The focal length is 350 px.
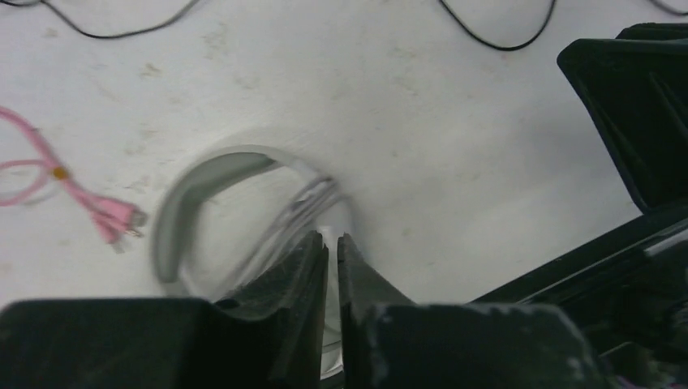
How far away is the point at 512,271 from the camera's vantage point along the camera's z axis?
0.371 meters

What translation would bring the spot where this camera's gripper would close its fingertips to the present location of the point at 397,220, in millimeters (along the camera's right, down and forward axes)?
(62, 5, 211)

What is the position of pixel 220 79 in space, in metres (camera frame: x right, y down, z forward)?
(-0.118, -0.116, 0.339)

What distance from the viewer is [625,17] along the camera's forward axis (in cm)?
36.0

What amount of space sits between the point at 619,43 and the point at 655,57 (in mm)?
14

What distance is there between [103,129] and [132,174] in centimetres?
5.1

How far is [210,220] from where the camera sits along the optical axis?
34.8cm

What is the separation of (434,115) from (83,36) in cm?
34.6

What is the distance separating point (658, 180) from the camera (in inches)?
5.57

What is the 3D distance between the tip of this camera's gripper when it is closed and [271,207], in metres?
0.212

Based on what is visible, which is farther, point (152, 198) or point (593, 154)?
point (593, 154)

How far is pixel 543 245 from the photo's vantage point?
0.371m

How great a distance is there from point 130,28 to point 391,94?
25.8 centimetres

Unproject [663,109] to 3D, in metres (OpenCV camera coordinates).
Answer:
(0.124, -0.034, 0.134)

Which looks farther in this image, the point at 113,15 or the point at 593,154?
the point at 593,154

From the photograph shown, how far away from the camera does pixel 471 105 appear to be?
357 millimetres

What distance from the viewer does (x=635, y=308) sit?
13.33 inches

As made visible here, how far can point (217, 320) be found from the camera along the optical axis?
3.7 centimetres

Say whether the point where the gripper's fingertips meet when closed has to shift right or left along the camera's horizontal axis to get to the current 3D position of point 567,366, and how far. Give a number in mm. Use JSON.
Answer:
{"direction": "right", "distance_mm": 25}

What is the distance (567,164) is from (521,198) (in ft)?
0.203

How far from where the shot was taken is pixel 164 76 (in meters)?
0.336

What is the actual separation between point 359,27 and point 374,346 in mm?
362

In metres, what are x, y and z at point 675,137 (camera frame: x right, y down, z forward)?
(0.128, -0.024, 0.134)

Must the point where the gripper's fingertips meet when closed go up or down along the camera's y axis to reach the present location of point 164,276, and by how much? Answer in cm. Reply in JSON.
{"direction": "down", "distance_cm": 6.1}
